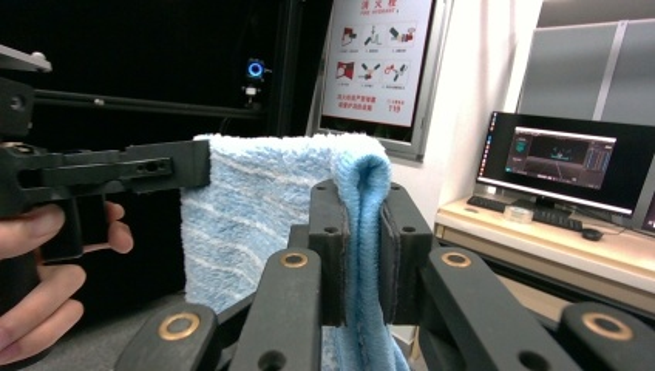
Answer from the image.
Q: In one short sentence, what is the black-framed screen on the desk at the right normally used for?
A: It is used to display images and information from a computer.
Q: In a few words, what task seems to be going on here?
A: Holding up or folding a towel
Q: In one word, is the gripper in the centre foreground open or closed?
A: Closed
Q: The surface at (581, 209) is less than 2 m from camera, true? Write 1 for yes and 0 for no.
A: 1
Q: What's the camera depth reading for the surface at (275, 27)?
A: 1.5 m
